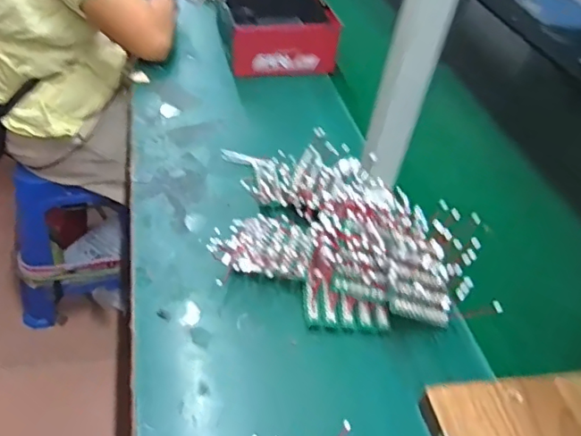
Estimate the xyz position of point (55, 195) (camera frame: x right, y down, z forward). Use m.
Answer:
(-0.536, -0.052, 1.183)

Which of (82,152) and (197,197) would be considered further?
(82,152)

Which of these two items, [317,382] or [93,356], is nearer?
[317,382]

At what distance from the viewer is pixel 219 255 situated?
57.3 centimetres

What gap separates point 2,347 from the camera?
4.517ft

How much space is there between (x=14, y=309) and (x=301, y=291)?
43.70 inches

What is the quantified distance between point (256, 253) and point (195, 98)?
0.405 m

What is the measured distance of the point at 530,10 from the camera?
51.95 inches

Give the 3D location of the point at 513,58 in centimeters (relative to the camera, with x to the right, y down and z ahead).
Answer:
(92.4, -66.8, 233.5)

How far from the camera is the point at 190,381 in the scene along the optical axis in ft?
1.692

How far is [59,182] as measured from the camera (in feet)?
3.673

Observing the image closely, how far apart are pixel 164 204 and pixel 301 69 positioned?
0.407 metres

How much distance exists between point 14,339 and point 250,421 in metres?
1.148

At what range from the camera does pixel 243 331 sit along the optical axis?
1.854ft

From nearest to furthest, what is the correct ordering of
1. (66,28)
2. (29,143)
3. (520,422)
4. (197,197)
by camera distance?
(520,422), (197,197), (66,28), (29,143)

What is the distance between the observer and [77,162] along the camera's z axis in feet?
3.542

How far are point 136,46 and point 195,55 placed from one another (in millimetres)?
117

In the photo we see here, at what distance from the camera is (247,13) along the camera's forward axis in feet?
3.663

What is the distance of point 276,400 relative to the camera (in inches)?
19.98

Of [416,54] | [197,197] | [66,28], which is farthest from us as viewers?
[66,28]

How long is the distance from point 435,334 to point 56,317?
44.48 inches

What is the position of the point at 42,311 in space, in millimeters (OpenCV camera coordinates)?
(-639, 241, 1341)

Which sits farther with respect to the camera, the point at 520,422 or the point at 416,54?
the point at 416,54
